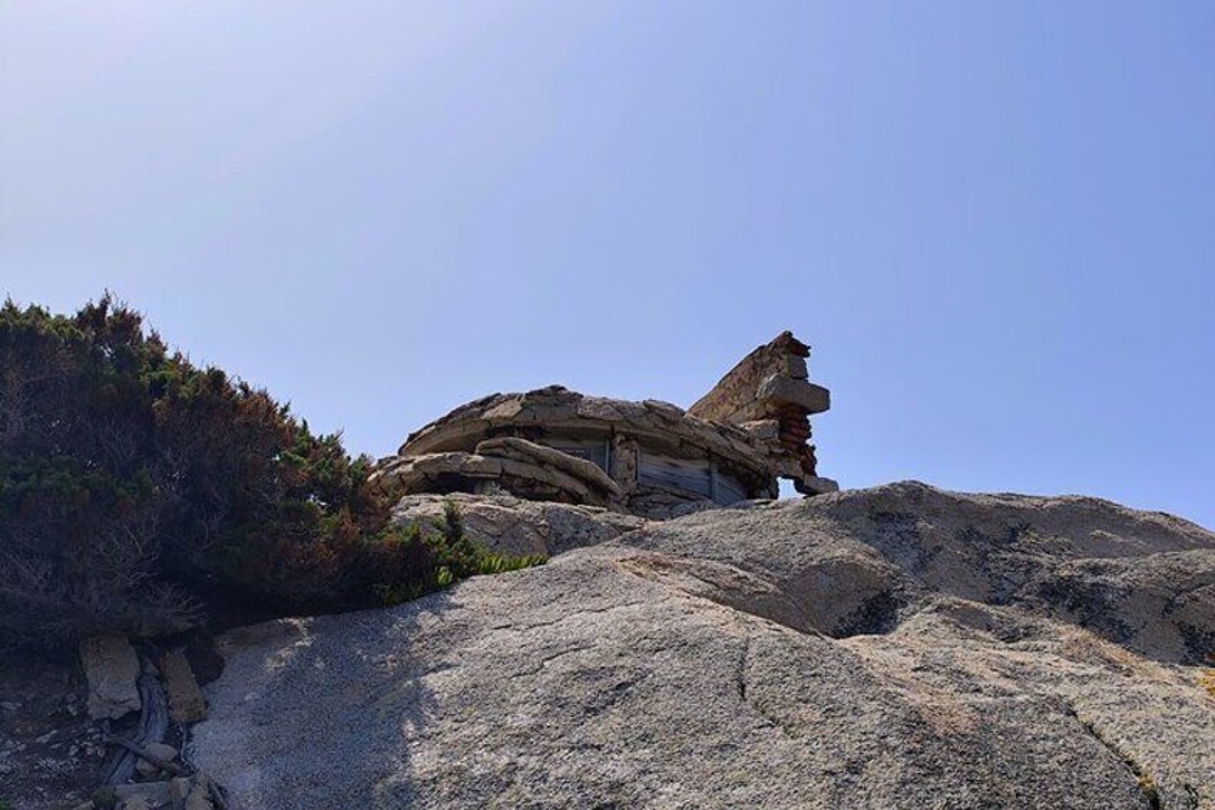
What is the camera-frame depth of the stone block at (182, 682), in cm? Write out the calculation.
Edges: (175, 649), (191, 723)
Actual size across the view ≈ 41.8 cm
Size in pixels = √((191 − 175)² + (723 − 649)²) = 76 px
Focal length ≈ 1150 px
Depth = focal length × actual size ÷ size in pixels = 1150 × 41.8 ÷ 76 = 632.5 cm
